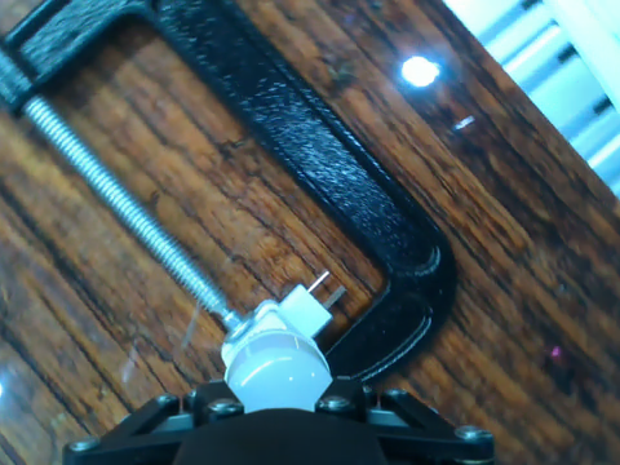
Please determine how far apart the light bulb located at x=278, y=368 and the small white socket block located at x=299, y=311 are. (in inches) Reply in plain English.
Roughly 3.5 inches.
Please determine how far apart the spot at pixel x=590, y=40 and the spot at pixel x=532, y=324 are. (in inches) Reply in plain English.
Roughly 7.0 inches.
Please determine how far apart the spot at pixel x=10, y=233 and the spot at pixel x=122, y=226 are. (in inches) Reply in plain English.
Roughly 2.6 inches.
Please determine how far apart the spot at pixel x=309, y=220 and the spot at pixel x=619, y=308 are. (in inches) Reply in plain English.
Roughly 8.0 inches.
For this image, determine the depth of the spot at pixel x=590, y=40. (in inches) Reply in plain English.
I'd estimate 14.3 inches.
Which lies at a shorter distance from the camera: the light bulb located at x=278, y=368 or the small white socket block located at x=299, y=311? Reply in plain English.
Pretty sure it's the light bulb.
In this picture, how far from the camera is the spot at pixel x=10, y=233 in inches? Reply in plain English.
It's roughly 13.5 inches from the lens.
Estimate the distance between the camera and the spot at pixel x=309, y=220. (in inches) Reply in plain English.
Roughly 14.1 inches from the viewpoint.
